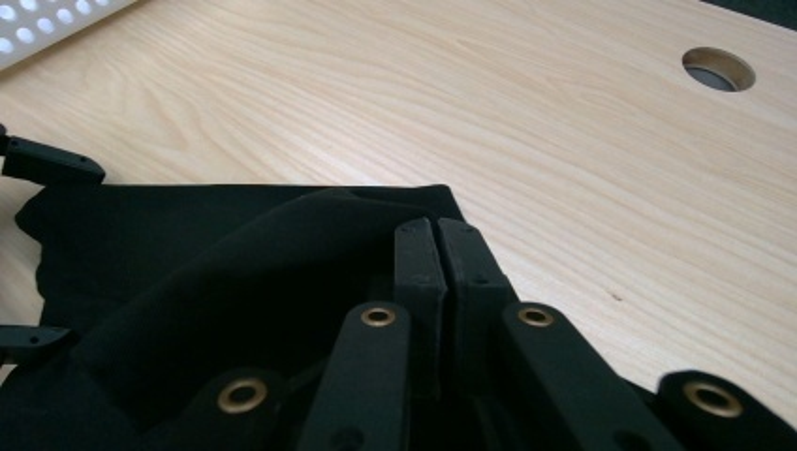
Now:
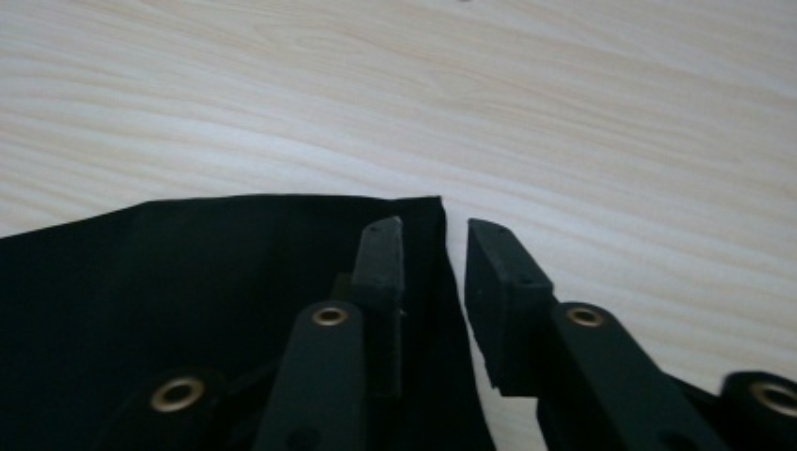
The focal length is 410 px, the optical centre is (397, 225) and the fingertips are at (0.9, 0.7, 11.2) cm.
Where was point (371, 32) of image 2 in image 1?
[642, 101]
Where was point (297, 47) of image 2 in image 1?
[582, 100]
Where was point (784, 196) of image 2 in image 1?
out of view
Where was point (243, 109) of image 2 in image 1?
[541, 137]
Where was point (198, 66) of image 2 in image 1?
[504, 98]
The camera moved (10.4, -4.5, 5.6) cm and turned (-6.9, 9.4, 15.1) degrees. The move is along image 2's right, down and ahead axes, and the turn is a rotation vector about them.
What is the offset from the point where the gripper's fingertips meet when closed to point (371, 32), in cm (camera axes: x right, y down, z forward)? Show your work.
Same point in image 1: (642, 101)
Lens distortion: small
With the camera's turn undone = (642, 101) rotated by (6.9, -9.4, -15.1) degrees = (524, 6)
Shift in x = 524 - 371 = 153 px
Pixels from centre = 524 - 397 = 127 px
Depth = (focal length * move right - pixels from centre * move ahead) / shift = (410 * 10.4 - 127 * 5.6) / 153 = (4264 - 711.2) / 153 = 3552.8 / 153 = 23.2 cm
Right of the camera = (x - centre x) * depth / focal length = (371 - 397) * 23.2 / 410 = -1.5 cm
Down from the camera = (y - centre y) * depth / focal length = (32 - 225) * 23.2 / 410 = -10.9 cm
From the fingertips = (right, down, depth) - fingertips = (-1.5, -10.9, 23.2) - (0.9, 0.7, 11.2) = (-2.4, -11.6, 12.0) cm
If I closed now, would that point be between the fingertips? no
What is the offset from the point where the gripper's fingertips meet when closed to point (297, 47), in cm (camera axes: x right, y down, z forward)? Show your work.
Same point in image 1: (582, 100)
Lens distortion: small
With the camera's turn undone = (582, 100) rotated by (6.9, -9.4, -15.1) degrees = (469, 16)
Shift in x = 469 - 297 = 172 px
Pixels from centre = 469 - 397 = 72 px
Depth = (focal length * move right - pixels from centre * move ahead) / shift = (410 * 10.4 - 72 * 5.6) / 172 = (4264 - 403.2) / 172 = 3860.8 / 172 = 22.4 cm
Right of the camera = (x - centre x) * depth / focal length = (297 - 397) * 22.4 / 410 = -5.5 cm
Down from the camera = (y - centre y) * depth / focal length = (47 - 225) * 22.4 / 410 = -9.7 cm
From the fingertips = (right, down, depth) - fingertips = (-5.5, -9.7, 22.4) - (0.9, 0.7, 11.2) = (-6.4, -10.4, 11.2) cm
If I closed now, would that point be between the fingertips? no
